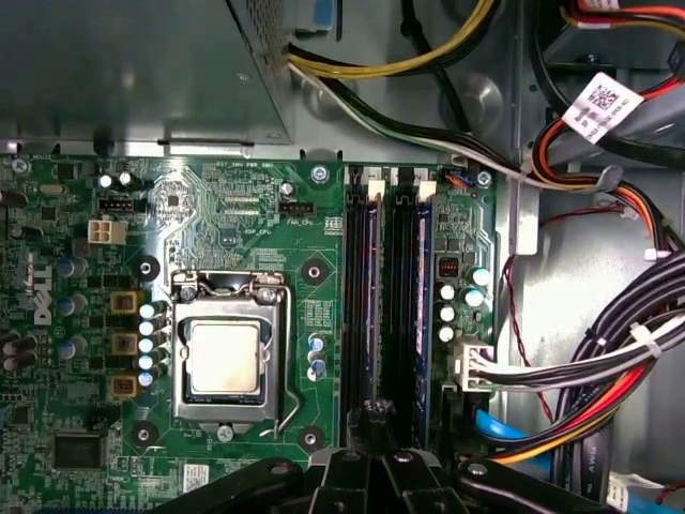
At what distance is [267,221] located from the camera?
189 millimetres

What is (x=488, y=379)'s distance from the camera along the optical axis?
0.530ft

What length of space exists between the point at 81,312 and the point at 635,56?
269 mm

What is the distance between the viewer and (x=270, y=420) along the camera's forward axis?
19.0 cm

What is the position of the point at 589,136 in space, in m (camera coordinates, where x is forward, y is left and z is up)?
(0.129, -0.076, 0.039)

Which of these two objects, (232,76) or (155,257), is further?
(155,257)

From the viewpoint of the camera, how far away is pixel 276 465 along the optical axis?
0.327 feet

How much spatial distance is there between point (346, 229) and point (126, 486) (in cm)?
15.3

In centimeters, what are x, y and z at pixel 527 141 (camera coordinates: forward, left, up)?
(19.4, -8.5, 5.6)

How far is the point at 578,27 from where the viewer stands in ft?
0.466

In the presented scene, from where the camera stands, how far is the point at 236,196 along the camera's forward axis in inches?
7.44

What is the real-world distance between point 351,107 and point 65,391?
17.9 cm

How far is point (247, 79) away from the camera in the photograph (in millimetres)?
123

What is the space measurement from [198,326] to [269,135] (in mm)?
88

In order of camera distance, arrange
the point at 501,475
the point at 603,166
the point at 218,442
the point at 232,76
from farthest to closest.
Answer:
the point at 218,442 > the point at 603,166 > the point at 232,76 > the point at 501,475

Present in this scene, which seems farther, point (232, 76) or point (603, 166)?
point (603, 166)

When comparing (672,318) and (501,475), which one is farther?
(672,318)

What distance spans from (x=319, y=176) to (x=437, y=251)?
0.203 ft

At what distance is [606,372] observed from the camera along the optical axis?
137 mm

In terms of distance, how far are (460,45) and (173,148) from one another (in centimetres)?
12.9

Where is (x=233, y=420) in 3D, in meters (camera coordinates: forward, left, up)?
(0.186, 0.047, -0.069)

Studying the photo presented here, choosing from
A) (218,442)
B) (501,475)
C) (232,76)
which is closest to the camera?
(501,475)

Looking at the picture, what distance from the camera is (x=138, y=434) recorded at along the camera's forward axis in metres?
0.189
